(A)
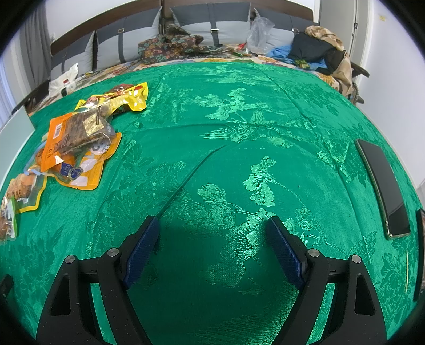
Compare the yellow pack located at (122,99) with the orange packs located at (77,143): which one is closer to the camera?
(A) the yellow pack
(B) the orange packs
(B) the orange packs
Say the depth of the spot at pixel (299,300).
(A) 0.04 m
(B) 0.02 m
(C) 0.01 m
(A) 0.04 m
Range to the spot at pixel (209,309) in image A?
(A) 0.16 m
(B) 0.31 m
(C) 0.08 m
(C) 0.08 m
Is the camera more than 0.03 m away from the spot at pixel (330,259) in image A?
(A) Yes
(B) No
(A) Yes
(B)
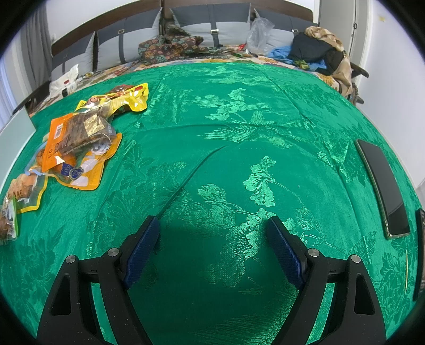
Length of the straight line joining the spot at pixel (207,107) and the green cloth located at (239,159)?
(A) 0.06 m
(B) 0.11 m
(B) 0.11 m
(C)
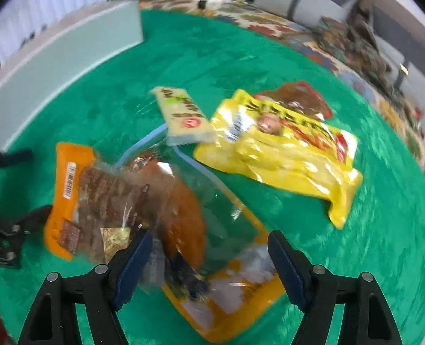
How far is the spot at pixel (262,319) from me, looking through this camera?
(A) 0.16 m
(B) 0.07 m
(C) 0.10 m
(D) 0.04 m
(C) 0.10 m
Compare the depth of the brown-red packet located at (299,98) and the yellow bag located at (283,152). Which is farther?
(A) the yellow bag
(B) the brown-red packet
(B) the brown-red packet
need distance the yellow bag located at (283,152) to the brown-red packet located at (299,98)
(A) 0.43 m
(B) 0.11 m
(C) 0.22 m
(B) 0.11 m
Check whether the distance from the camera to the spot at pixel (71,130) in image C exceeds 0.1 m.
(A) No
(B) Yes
(B) Yes
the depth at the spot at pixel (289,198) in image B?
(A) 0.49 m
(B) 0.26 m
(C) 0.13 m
(C) 0.13 m
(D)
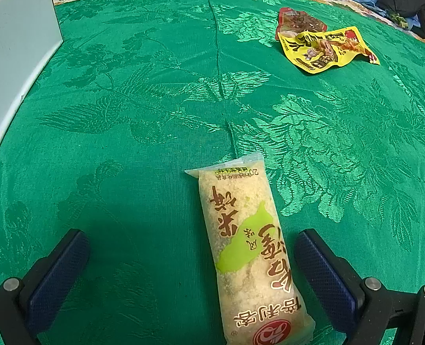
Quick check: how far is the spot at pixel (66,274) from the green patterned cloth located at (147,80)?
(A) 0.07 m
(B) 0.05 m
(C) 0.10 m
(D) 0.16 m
(D) 0.16 m
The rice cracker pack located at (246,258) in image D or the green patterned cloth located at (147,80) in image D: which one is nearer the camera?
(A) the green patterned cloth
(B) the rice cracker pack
(B) the rice cracker pack
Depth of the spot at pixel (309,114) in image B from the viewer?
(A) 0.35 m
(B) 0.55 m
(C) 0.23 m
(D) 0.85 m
(C) 0.23 m
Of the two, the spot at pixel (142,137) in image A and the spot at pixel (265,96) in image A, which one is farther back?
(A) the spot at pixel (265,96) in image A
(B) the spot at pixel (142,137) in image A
(A) the spot at pixel (265,96) in image A
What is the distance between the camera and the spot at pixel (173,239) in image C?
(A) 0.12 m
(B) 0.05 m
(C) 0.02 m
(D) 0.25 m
(A) 0.12 m
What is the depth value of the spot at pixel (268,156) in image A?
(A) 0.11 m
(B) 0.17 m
(B) 0.17 m
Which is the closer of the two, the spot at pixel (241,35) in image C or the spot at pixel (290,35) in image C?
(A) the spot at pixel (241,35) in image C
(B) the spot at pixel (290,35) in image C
(A) the spot at pixel (241,35) in image C
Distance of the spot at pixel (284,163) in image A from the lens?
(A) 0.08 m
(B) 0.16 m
(B) 0.16 m
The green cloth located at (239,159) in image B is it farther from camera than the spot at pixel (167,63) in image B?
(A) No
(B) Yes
(A) No
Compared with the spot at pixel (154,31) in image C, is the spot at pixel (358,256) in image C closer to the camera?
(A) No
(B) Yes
(B) Yes
